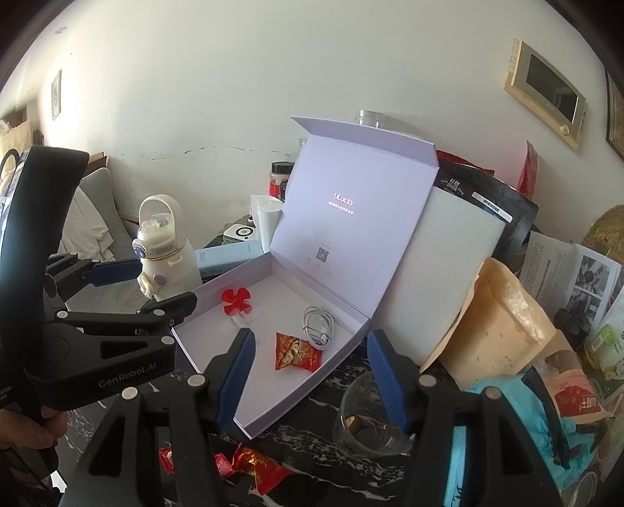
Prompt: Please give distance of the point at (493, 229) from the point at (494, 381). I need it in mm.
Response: 178 millimetres.

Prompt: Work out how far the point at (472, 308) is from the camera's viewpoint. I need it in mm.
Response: 253 millimetres.

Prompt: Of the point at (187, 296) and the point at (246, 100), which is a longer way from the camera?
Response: The point at (246, 100).

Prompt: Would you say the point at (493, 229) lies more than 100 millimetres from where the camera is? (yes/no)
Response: Yes.

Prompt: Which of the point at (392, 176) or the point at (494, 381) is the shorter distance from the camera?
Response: The point at (494, 381).

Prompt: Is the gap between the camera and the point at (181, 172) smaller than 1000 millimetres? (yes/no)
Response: Yes.

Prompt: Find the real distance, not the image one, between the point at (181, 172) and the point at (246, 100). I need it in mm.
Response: 337 millimetres.

